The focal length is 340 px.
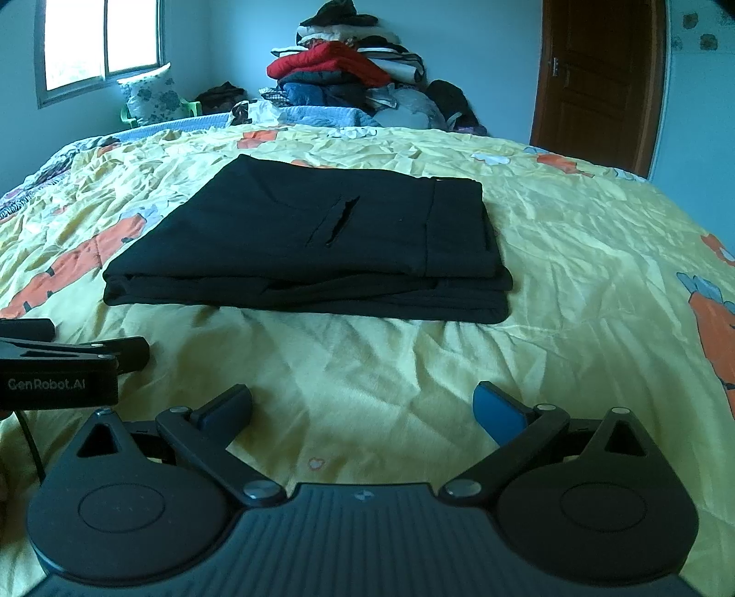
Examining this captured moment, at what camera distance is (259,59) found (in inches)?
83.13

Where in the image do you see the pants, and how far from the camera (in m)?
(313, 248), 0.203 m

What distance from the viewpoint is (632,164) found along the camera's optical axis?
166.3 cm

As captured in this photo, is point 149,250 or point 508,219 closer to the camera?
point 149,250

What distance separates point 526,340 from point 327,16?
222.9 cm

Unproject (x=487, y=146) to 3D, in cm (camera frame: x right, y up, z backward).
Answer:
(21.8, 29.3, -54.4)

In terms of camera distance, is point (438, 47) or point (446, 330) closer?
point (446, 330)

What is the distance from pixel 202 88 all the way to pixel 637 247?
3.083 metres

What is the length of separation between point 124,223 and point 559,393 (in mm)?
417

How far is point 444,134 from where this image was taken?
1.964 feet

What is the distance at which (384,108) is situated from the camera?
1717 millimetres

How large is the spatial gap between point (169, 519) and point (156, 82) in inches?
100.67

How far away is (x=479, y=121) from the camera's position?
2012 millimetres

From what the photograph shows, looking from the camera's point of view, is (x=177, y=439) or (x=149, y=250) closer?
(x=177, y=439)

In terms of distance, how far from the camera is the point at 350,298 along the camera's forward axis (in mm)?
189

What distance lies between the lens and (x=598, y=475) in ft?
0.171

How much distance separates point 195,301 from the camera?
193mm

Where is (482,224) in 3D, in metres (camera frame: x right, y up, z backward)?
(0.085, 0.062, -0.238)
